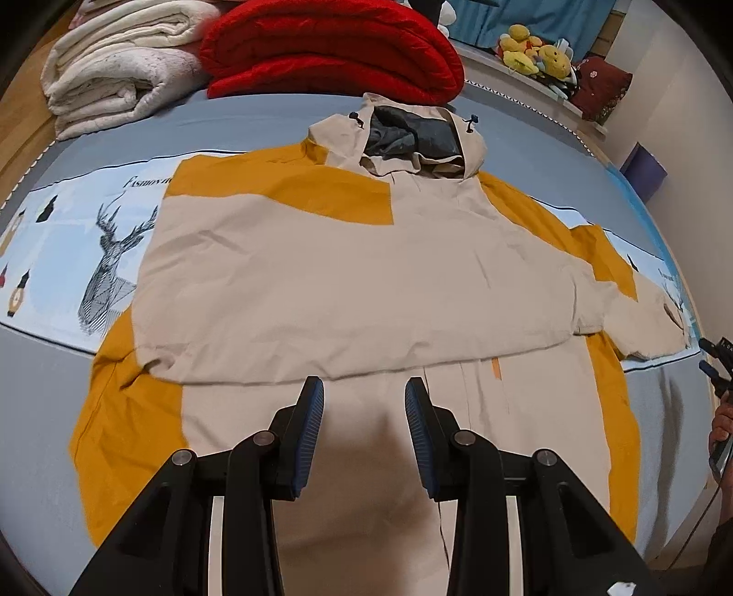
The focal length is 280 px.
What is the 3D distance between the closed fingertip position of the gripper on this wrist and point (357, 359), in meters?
0.082

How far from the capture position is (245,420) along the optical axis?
0.584 feet

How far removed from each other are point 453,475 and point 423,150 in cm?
37.4

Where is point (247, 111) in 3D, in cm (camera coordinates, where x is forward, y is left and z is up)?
(38.6, 21.5, 36.3)

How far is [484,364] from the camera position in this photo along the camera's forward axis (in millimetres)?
230

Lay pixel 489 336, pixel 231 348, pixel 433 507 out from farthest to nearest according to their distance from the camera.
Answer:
pixel 489 336 → pixel 231 348 → pixel 433 507

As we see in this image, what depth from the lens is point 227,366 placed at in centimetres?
19.3

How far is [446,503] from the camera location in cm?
16.7

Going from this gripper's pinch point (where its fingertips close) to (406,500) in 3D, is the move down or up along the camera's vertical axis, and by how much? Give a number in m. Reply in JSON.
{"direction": "down", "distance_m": 0.100}

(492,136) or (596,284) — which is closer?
(596,284)

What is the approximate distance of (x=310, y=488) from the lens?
161mm

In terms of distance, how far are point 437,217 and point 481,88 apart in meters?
0.957

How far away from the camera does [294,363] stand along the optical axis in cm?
20.4

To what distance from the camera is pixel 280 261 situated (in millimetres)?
238

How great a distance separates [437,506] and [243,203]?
0.305m

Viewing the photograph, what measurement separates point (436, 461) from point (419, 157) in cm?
36.6

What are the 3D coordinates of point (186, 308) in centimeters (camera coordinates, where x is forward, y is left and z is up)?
(19.6, 14.5, 0.1)

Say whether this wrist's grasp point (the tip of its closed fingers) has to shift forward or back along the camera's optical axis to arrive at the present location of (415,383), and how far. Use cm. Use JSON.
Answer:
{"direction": "back", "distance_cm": 2.2}

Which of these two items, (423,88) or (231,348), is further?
(423,88)

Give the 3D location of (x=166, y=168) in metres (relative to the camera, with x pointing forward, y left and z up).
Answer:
(0.294, 0.288, 0.205)

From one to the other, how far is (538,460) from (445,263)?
0.752 ft

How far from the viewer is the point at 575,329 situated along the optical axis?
0.267 metres

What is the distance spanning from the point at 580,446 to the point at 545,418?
65 mm

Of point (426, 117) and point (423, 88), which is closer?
point (426, 117)

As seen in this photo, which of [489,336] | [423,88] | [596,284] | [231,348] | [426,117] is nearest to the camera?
[231,348]

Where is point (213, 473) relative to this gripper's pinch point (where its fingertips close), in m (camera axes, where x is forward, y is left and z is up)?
(-0.069, 0.043, -0.012)

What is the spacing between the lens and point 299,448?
73mm
